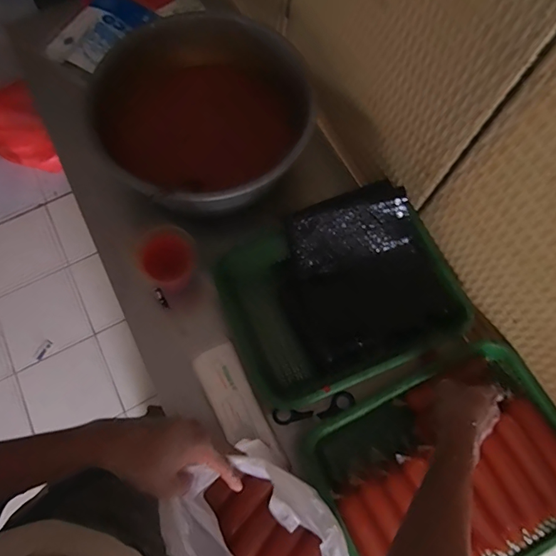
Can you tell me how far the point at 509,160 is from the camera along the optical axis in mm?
515

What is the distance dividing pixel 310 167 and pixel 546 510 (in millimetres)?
598

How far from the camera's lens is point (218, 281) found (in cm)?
72.7

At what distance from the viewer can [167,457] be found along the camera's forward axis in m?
0.41

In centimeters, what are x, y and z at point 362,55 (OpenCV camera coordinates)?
(14.0, -37.2, 71.3)

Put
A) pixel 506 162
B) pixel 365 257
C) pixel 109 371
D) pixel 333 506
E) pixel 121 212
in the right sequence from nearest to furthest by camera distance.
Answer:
pixel 506 162 → pixel 333 506 → pixel 365 257 → pixel 121 212 → pixel 109 371

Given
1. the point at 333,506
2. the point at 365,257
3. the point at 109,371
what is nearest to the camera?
the point at 333,506

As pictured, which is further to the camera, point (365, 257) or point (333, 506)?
point (365, 257)

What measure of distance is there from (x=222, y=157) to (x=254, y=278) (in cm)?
23.2

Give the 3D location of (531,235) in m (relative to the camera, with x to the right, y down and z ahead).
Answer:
(0.304, -0.052, 0.534)

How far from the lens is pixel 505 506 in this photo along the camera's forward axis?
0.61 metres

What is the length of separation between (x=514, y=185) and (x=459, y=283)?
21.3 centimetres

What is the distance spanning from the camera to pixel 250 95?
74.3cm

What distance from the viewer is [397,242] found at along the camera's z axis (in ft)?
2.18

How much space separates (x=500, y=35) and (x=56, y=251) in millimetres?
1594

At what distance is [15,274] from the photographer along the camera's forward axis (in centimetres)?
154.3

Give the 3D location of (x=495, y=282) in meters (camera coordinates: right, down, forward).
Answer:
(0.308, 0.006, 0.630)

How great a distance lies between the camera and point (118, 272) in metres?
0.77

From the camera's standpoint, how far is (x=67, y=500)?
1.564 ft

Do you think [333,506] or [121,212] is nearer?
[333,506]

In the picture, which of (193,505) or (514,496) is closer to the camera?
(193,505)

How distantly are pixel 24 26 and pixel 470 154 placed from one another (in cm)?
107.9

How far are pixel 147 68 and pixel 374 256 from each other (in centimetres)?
50.1
